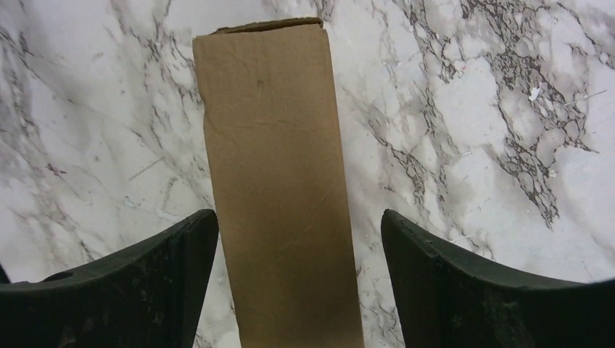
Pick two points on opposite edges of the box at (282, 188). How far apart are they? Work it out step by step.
Real size: about 5.2 cm
Opposite edges: (214, 197), (344, 180)
Size in the image = sqrt((344 - 214)^2 + (197 - 180)^2) = 131 px
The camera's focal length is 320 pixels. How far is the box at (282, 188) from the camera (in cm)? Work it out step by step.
Depth = focal length * real size / size in the image = 320 * 5.2 / 131 = 12.7 cm
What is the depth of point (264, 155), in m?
0.122
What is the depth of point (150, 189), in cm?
22.3
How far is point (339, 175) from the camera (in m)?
0.124
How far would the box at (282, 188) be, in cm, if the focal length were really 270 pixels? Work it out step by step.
Depth = focal length * real size / size in the image = 270 * 5.2 / 131 = 10.7 cm
